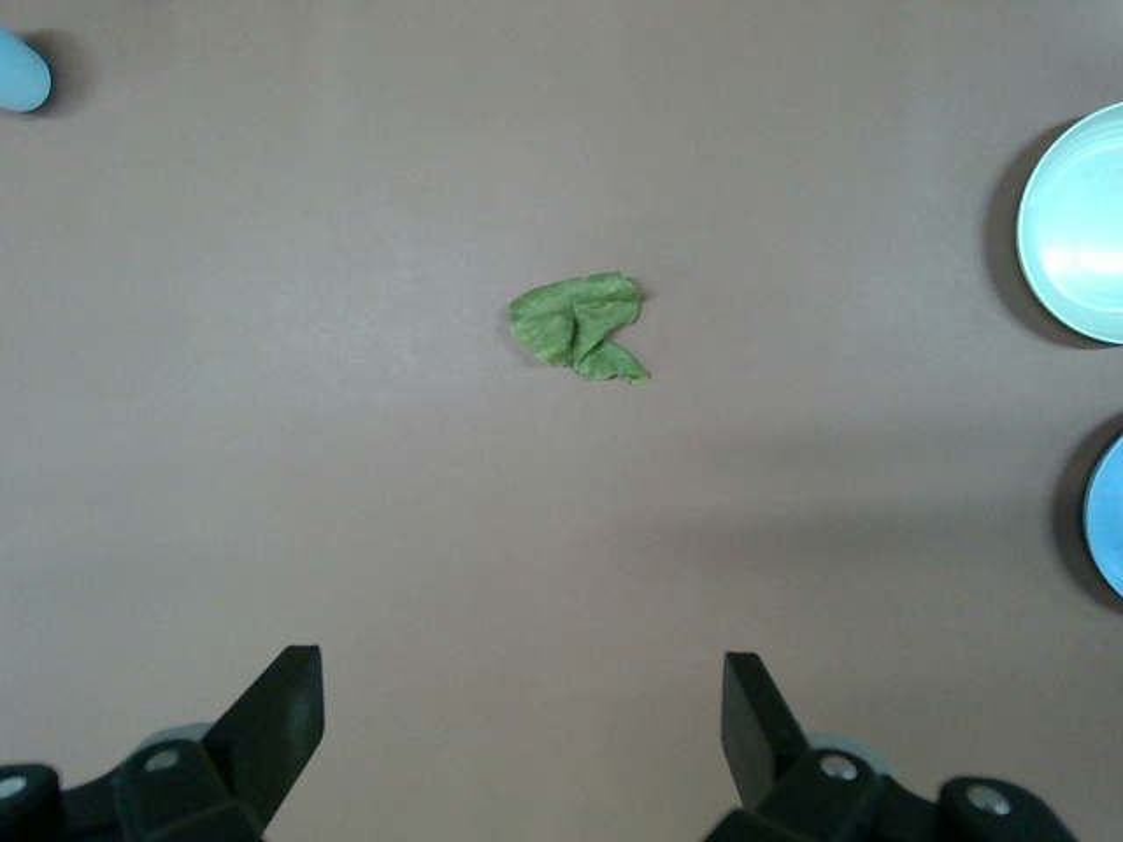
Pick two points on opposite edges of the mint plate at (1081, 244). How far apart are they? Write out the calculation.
Real size ≈ 16.3 cm
Opposite edges: (1069, 127), (1069, 327)
Size in the image = 327 - 127 = 200 px
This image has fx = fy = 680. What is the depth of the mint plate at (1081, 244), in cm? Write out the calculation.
Distance = focal length · real size / size in the image = 680 · 16.3 / 200 = 55.4 cm
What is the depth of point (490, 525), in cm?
63.6
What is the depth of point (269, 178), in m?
0.623
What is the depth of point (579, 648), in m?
0.640
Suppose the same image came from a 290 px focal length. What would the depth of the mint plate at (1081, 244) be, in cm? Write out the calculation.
Distance = focal length · real size / size in the image = 290 · 16.3 / 200 = 23.6 cm
